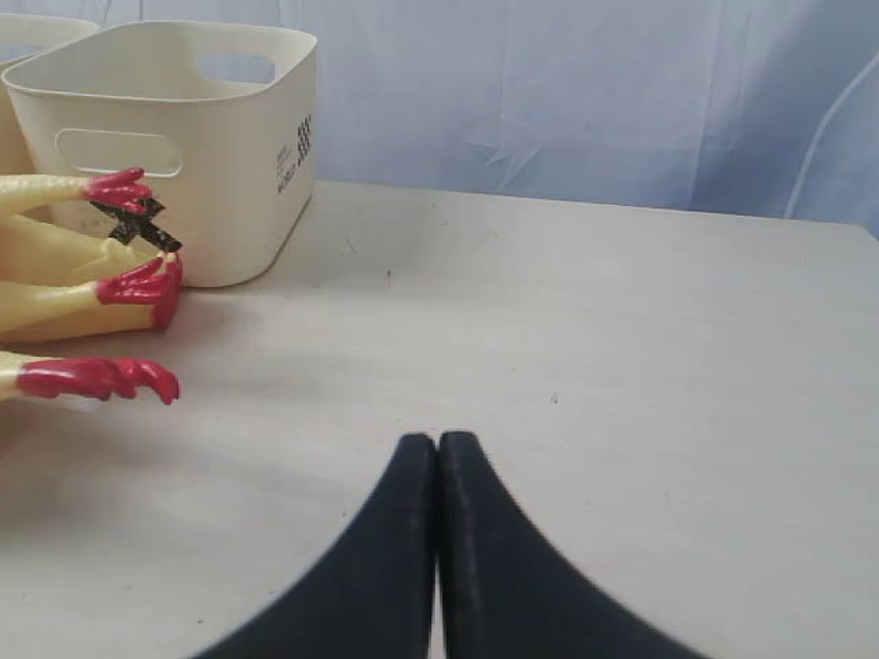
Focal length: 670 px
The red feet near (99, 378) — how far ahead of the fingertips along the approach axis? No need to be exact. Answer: 0.15 m.
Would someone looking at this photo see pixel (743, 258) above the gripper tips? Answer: Yes.
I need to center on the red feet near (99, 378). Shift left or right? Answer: Left.
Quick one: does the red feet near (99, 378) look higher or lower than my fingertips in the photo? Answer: Higher.
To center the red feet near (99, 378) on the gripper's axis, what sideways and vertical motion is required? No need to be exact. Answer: Left 0.14 m / down 0.05 m.
